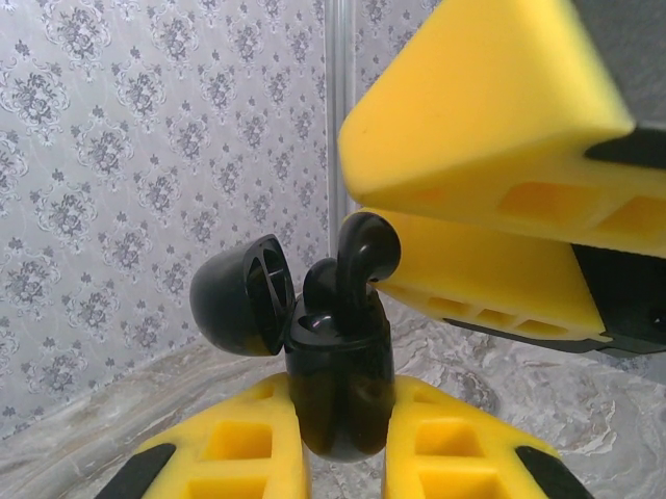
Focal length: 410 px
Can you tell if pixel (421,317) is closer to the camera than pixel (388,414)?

no

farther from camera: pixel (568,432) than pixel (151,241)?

no

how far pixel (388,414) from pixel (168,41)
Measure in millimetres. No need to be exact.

That's roughly 587 mm.

